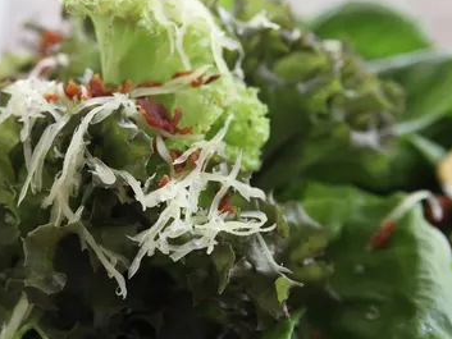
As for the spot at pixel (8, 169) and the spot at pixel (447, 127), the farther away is the spot at pixel (447, 127).
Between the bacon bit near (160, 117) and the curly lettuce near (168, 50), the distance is 20 mm.
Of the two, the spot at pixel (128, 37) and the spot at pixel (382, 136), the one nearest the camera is the spot at pixel (128, 37).
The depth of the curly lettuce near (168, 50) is 344 mm.
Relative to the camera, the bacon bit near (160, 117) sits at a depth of 340 mm.
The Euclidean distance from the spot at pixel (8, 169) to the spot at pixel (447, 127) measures 197 mm.
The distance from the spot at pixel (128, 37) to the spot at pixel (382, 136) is 108 mm.
